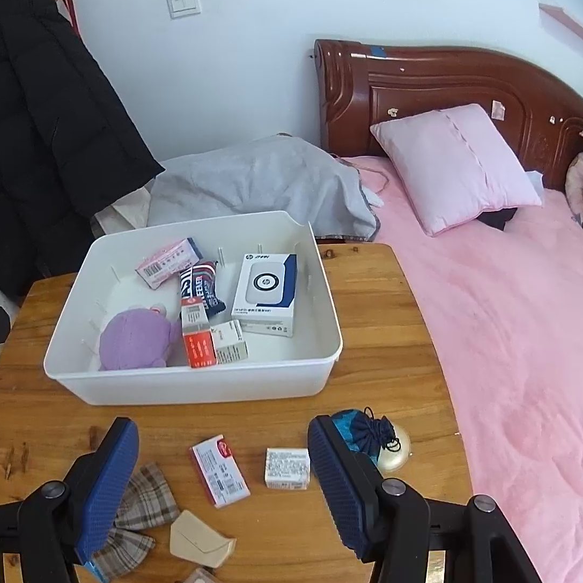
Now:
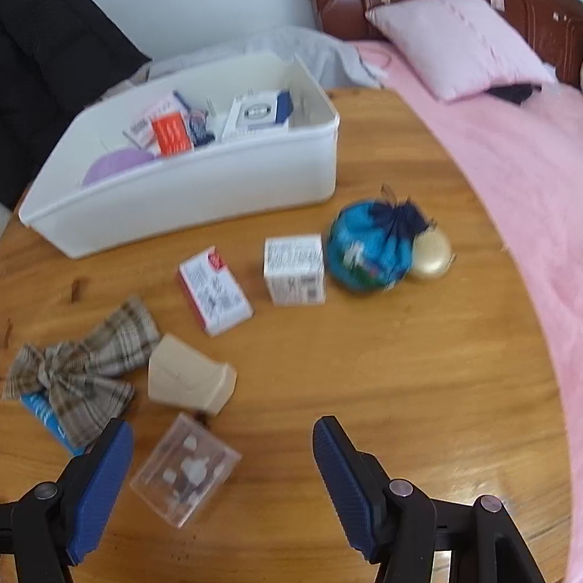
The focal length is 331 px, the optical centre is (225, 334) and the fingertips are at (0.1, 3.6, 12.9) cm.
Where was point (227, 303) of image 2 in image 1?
[232, 487]
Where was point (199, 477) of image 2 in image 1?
out of view
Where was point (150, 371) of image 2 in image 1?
[172, 536]
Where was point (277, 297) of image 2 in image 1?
[271, 486]
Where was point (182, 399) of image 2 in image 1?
[198, 559]
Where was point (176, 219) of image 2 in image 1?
[189, 399]
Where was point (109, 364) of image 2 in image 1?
[134, 522]
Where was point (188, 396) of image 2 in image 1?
[203, 558]
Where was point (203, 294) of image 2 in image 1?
[213, 477]
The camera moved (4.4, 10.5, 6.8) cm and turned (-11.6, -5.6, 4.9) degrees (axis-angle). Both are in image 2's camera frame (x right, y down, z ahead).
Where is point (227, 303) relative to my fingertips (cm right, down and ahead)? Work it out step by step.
Match in image 1: (232, 487)
Lens distortion: too large to triangulate
Estimated depth ≈ 24.1 cm
Right of the camera = (x - centre x) · depth / focal length = (227 - 225) · 24.1 / 331 = 0.1 cm
Down from the camera = (y - centre y) · depth / focal length = (303 - 334) · 24.1 / 331 = -2.3 cm
From the fingertips = (right, down, depth) - fingertips = (0.1, -2.3, 24.1) - (0.1, 3.6, 12.9) = (0.0, -5.9, 11.2) cm
Between the fingers? no
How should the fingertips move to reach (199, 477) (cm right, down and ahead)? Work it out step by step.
Match in image 1: out of view, so can't triangulate
Estimated depth ≈ 20.5 cm
Right of the camera ≈ -1.7 cm
Down from the camera ≈ 9.5 cm
From the fingertips = (right, down, depth) - fingertips = (-1.7, 9.5, 20.5) - (0.1, 3.6, 12.9) = (-1.8, 5.9, 7.6) cm
Between the fingers? no
